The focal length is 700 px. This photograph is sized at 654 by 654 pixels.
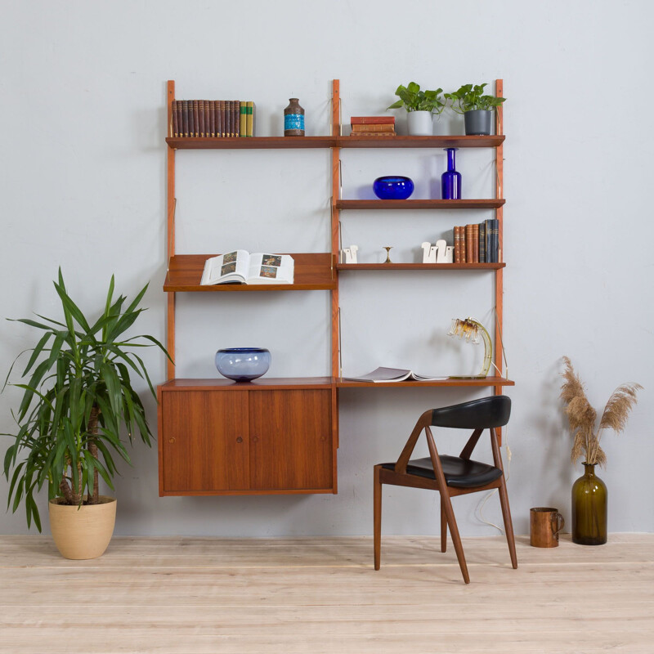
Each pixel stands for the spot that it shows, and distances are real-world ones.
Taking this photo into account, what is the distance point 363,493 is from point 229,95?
87.3 inches

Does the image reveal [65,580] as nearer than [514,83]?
Yes

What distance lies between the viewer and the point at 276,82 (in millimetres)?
3674

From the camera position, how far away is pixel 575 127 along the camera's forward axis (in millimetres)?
3691

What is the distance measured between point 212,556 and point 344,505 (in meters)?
0.74

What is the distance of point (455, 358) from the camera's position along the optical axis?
3688mm

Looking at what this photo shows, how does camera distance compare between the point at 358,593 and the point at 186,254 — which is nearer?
the point at 358,593

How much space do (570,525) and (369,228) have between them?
6.19 ft

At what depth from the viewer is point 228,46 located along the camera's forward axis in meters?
3.67

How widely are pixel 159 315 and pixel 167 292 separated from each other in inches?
5.3

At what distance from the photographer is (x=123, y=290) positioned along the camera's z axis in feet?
12.1

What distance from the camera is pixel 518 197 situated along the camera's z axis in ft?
12.1

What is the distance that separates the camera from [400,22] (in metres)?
3.67

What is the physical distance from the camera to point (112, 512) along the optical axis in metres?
3.36

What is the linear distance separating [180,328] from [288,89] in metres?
1.38

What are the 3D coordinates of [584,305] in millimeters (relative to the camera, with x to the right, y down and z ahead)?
(1374, -115, 3711)

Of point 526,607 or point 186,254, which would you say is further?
point 186,254

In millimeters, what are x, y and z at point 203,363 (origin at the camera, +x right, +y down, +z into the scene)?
(-653, 193, 3697)

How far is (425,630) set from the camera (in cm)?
248

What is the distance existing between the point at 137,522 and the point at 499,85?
2.98 metres

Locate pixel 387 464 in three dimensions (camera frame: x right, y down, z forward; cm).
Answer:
(27, 62, 313)
